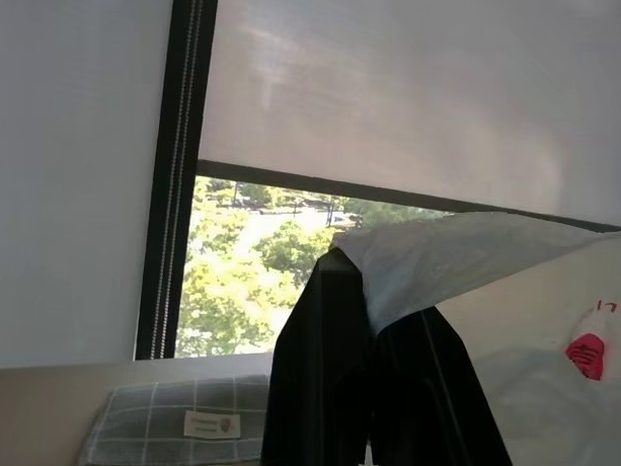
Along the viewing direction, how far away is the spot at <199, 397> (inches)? About 16.3 in.
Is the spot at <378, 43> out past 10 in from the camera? yep
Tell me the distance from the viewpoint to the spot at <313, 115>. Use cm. Maybe 76.6 cm.
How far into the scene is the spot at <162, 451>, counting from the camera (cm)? The spot at <162, 451> sits about 34.3 cm away.
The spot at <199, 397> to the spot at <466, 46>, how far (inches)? Straight line: 33.4 in.
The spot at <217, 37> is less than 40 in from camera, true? yep
